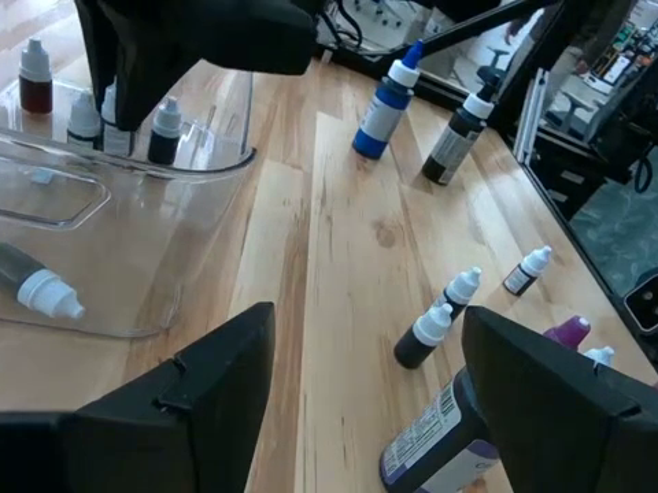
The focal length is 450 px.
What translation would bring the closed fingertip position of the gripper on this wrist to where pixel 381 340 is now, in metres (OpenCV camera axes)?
(0.020, 0.038, 0.166)

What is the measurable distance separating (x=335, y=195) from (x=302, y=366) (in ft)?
0.599

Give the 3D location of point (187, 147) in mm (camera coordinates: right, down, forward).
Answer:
(-112, -78, 352)

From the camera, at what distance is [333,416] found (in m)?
0.222

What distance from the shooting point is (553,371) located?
0.069 m

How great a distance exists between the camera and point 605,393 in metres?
0.062

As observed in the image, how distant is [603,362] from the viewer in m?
0.275

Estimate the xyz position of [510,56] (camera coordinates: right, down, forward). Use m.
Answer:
(0.289, -0.303, 0.700)

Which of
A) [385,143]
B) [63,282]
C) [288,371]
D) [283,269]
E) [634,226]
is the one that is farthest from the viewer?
[634,226]

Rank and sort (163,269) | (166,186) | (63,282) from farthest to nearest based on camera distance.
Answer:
(163,269) → (63,282) → (166,186)

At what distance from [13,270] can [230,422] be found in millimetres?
171

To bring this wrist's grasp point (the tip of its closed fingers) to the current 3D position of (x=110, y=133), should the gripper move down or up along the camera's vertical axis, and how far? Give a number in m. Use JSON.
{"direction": "up", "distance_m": 0.088}

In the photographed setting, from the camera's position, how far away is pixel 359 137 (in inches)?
18.02

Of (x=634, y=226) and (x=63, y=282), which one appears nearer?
(x=63, y=282)

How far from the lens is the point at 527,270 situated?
363mm

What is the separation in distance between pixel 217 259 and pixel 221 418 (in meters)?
0.210

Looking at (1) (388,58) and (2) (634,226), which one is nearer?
(1) (388,58)

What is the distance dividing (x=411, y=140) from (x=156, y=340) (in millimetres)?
422

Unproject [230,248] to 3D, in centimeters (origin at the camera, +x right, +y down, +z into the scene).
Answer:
(-6.3, 0.1, 28.6)

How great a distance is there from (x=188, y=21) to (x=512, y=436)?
6.79 inches

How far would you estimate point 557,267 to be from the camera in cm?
44.3

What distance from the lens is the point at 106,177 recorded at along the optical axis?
0.150 metres

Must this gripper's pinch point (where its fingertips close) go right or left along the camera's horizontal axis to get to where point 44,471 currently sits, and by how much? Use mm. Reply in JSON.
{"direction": "left", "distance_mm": 35}

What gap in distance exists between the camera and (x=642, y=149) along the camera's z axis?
0.759m

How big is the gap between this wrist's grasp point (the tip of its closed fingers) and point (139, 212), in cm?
10.5

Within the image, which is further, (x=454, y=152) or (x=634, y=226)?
(x=634, y=226)

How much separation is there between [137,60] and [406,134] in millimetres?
390
